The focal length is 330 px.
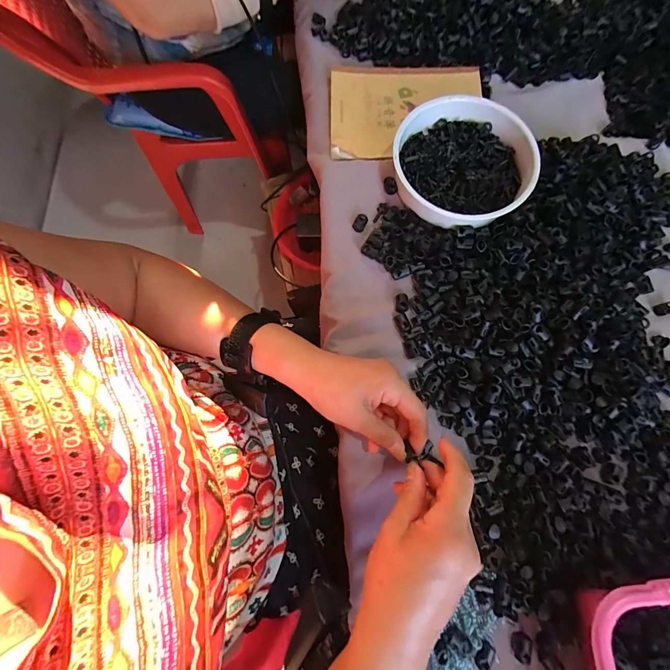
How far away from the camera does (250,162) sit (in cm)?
95.1

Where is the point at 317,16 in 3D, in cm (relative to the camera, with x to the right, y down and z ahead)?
(-2.5, -47.7, 46.4)

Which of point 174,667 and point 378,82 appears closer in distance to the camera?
point 174,667

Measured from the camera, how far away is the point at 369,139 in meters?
0.418

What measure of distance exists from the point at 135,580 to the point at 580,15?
754 millimetres

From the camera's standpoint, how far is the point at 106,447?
0.656 feet

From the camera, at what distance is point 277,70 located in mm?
619

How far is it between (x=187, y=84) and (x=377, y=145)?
0.325 m

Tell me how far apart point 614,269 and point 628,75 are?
0.333 metres

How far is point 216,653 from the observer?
0.216 metres

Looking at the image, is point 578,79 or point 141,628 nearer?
point 141,628

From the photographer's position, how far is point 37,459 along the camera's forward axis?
17.9 cm

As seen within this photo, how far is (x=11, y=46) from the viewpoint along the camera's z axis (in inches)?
17.50

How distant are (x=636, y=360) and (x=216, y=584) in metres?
0.428

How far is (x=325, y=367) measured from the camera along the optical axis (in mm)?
291

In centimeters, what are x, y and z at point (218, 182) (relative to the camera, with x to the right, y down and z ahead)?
(-36.8, -49.1, 103.4)

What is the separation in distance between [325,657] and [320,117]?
0.572 metres

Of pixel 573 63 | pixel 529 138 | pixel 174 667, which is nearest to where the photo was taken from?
pixel 174 667

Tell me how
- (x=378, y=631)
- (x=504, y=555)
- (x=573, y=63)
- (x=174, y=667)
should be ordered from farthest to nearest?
(x=573, y=63), (x=504, y=555), (x=378, y=631), (x=174, y=667)

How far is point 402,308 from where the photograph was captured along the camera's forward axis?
35.7 cm

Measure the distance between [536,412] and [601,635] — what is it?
16.5cm

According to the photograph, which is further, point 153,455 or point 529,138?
point 529,138

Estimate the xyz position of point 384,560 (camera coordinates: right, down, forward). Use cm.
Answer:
(3.6, 15.7, 23.4)
